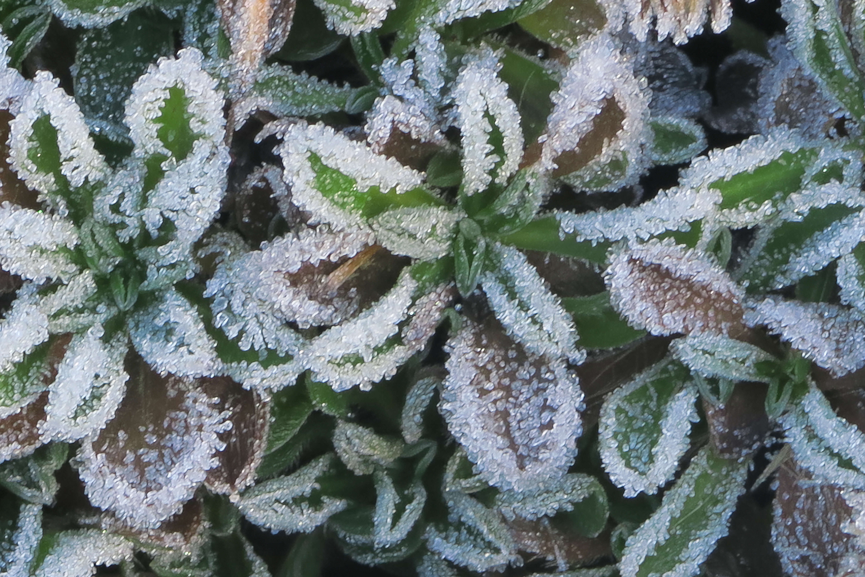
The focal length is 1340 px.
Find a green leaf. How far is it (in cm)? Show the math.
Pixel: (647, 428)
Endpoints: (624, 496), (673, 362)
Apparent size = sqrt((673 - 624)^2 + (496 - 362)^2) = 143 px
Physical size ≈ 1.4 cm
Distance from the camera = focal length * physical size / apparent size = 1340 * 1.4 / 143 = 13.1 cm
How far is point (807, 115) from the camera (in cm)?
14.1
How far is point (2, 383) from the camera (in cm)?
12.9
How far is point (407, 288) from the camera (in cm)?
13.0
